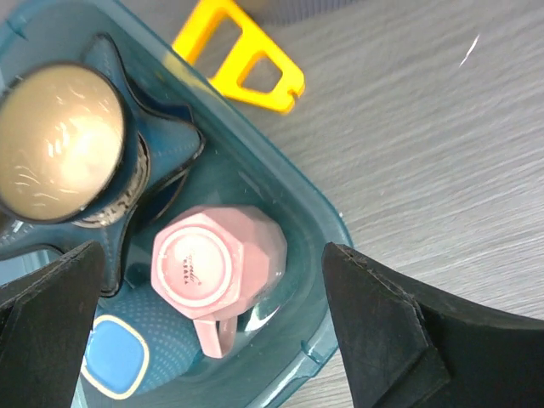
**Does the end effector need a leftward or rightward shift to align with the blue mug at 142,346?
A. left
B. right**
A.

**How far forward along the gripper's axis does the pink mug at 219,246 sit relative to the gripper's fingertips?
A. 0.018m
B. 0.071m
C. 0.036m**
C.

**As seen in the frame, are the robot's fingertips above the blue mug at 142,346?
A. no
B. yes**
B.

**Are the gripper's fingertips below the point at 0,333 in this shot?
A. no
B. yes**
A.

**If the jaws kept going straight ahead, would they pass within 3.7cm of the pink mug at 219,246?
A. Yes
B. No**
B.

